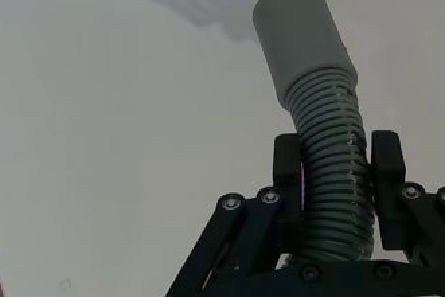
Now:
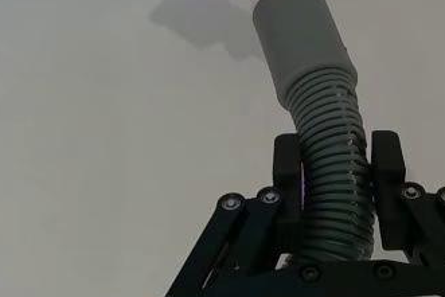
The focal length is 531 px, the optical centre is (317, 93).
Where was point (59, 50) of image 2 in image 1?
[73, 26]
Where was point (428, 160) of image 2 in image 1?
[428, 152]
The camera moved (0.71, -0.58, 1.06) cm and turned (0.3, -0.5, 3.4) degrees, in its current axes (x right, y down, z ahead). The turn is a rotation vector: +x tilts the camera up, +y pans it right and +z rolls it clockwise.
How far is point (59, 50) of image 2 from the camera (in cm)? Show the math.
Same point in image 1: (73, 26)
Lens distortion: small
With the camera's turn undone = (73, 26) rotated by (-0.3, 0.5, -3.4) degrees = (75, 43)
Parallax in x = 75 − 59 = 16 px
Pixels from centre = 75 − 317 = -242 px
Depth = (focal length × move right − pixels from centre × move ahead) ÷ parallax = (531 × 0.71 − (-242) × 1.06) ÷ 16 = (377.01 − (-256.52)) ÷ 16 = 633.53 ÷ 16 = 39.6 cm
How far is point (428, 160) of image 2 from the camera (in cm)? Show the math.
Same point in image 1: (428, 152)
Lens distortion: small
With the camera's turn undone = (428, 152) rotated by (-0.3, 0.5, -3.4) degrees = (436, 148)
Parallax in y = 148 − 160 = -12 px
Pixels from centre = 148 − 93 = 55 px
Depth = (focal length × move down − pixels from centre × move ahead) ÷ parallax = (531 × (-0.58) − 55 × 1.06) ÷ (-12) = (-307.98 − 58.3) ÷ (-12) = -366.28 ÷ (-12) = 30.5 cm
